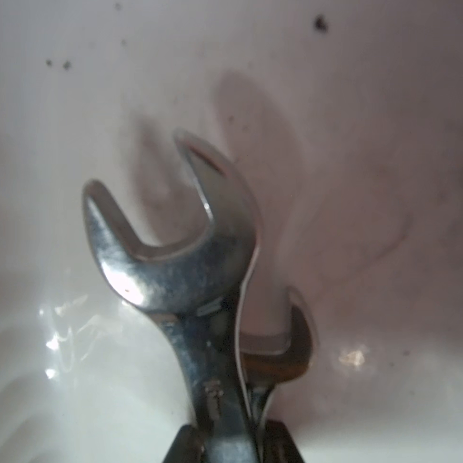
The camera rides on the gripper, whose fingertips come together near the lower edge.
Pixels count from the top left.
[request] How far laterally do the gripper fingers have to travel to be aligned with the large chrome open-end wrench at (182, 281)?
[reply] Left: 1.0 centimetres.
